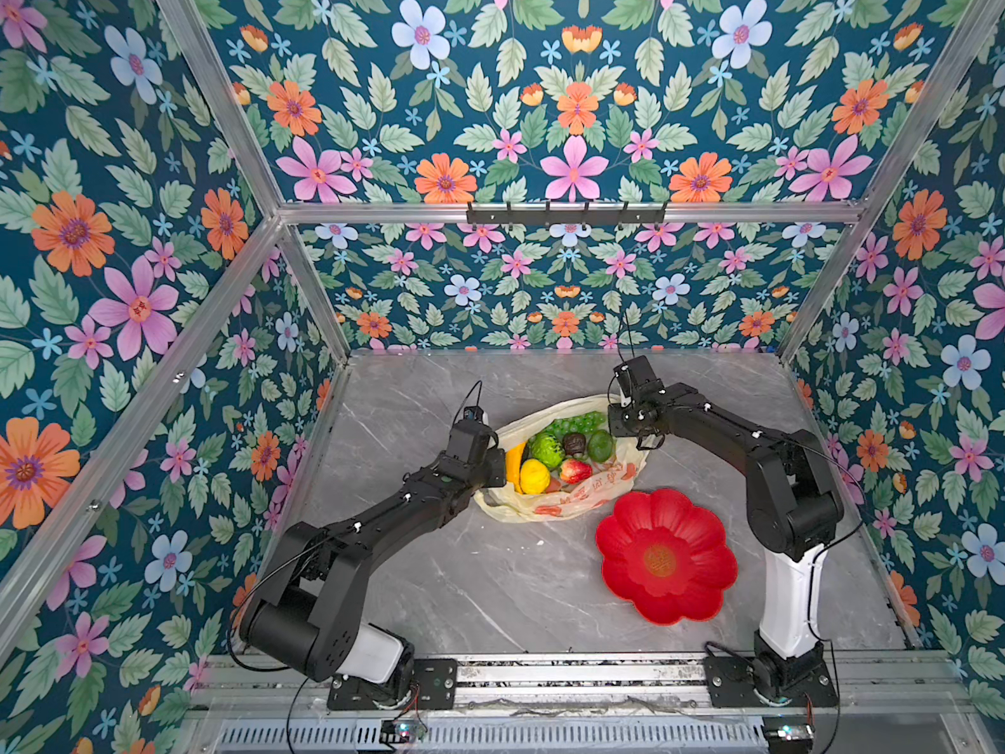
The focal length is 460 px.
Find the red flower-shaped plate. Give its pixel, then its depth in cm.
(666, 555), 89.1 cm
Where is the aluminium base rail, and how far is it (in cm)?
(506, 706), 73.8 cm
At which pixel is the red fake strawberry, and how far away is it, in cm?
(573, 471), 96.3 cm
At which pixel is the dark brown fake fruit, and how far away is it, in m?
(575, 444), 0.997 m
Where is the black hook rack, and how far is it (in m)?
(509, 216), 0.935 m
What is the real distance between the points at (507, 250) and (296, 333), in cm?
52.0
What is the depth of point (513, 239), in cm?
102.1
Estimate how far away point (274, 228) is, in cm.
94.7
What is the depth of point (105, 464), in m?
0.568
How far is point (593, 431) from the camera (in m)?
1.041
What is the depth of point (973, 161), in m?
0.732
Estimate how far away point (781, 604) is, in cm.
61.7
